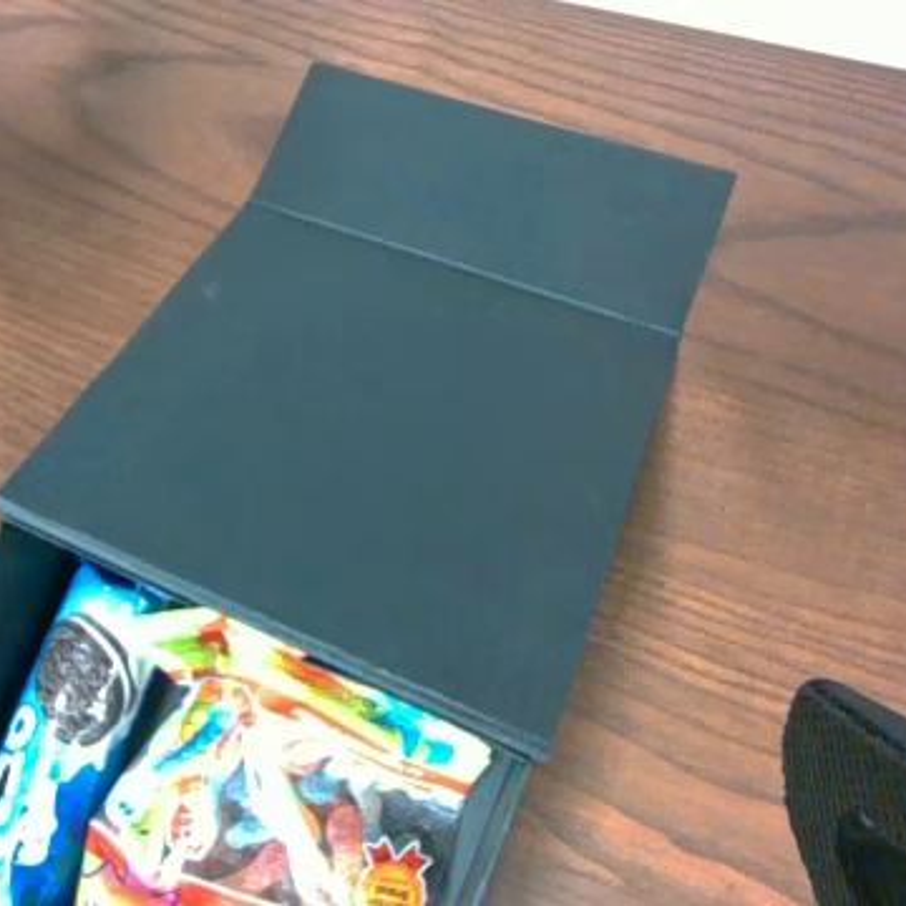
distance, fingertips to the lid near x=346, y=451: 8.0 inches
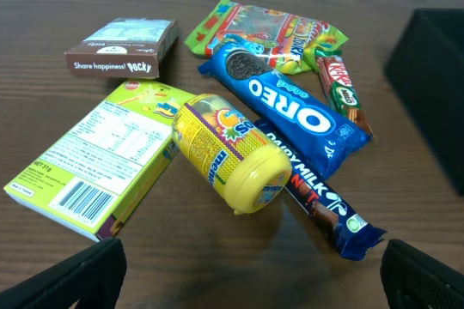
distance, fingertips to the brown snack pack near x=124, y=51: 8.8 inches
